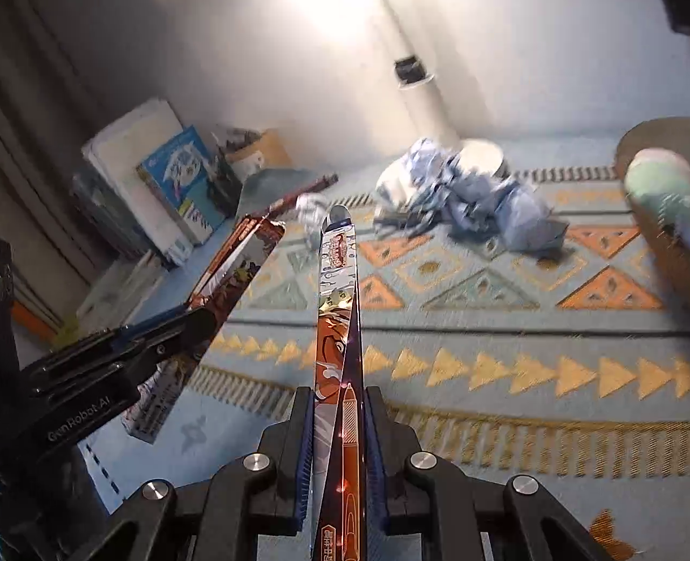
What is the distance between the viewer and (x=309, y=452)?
8.8cm

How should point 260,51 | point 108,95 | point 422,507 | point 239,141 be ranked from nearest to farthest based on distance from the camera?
point 422,507 < point 260,51 < point 239,141 < point 108,95

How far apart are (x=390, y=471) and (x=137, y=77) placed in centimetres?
79.7

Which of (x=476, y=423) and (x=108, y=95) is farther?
(x=108, y=95)

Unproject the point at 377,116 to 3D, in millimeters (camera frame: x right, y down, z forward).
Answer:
(48, -235, 435)

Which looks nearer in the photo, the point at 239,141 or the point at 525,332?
the point at 525,332

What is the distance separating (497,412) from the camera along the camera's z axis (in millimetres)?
153

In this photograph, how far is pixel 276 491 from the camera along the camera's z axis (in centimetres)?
6.6

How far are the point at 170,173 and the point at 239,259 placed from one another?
1.479ft

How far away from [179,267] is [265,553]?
539 mm

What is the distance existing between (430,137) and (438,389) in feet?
0.946

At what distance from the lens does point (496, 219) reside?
24.0cm

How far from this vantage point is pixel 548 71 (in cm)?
28.1

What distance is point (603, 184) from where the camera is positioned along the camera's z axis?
0.775ft

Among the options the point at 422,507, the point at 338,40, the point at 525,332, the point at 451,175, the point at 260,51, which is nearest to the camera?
the point at 422,507

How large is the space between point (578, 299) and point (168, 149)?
0.628m

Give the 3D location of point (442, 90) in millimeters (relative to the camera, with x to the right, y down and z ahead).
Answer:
(127, -247, 367)

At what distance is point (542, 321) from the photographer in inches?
7.04

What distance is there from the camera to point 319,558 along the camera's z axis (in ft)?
0.224

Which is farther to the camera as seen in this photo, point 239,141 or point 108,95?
point 108,95

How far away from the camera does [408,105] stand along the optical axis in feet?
1.112

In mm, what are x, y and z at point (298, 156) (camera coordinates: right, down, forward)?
(-78, -213, 540)

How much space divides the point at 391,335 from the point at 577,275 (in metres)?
0.141
